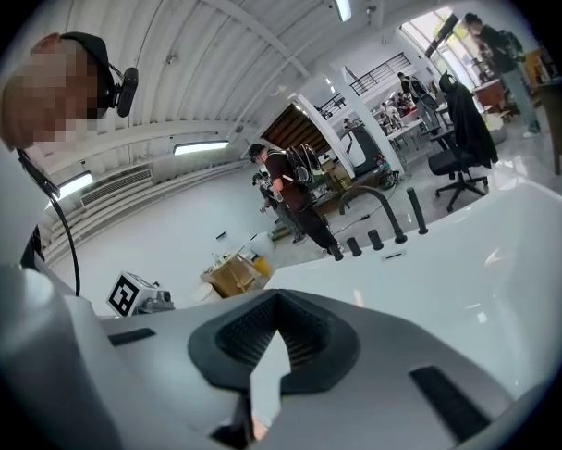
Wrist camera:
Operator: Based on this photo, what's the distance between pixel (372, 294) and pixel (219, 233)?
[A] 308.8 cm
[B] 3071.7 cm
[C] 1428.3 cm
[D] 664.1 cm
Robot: A
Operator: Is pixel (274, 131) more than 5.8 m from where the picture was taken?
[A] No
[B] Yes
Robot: A
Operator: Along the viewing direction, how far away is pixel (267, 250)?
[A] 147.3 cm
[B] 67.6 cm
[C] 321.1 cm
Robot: C
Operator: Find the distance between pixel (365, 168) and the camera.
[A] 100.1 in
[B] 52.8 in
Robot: A
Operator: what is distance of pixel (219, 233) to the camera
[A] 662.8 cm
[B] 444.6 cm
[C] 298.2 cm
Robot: C
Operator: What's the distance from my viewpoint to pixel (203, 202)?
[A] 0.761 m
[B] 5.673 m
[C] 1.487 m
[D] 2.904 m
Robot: D
